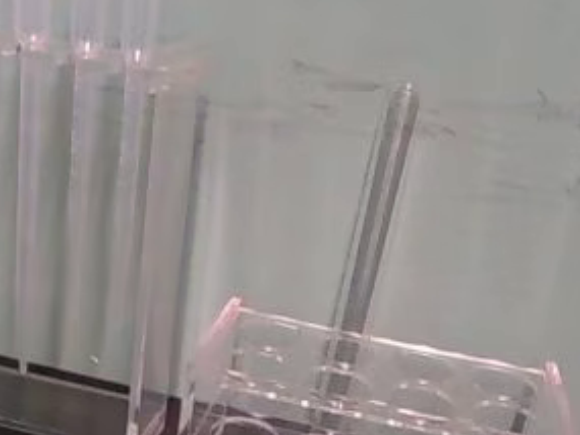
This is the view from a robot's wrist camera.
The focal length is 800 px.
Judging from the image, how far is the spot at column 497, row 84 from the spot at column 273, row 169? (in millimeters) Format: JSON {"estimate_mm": 108}
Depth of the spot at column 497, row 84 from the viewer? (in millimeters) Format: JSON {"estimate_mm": 355}
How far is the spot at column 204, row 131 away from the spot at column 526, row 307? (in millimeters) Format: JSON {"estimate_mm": 174}
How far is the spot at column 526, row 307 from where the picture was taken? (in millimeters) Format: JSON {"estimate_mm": 379}
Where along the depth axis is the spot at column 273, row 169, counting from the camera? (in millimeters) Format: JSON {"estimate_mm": 386}
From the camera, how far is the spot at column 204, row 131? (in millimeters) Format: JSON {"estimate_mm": 388}
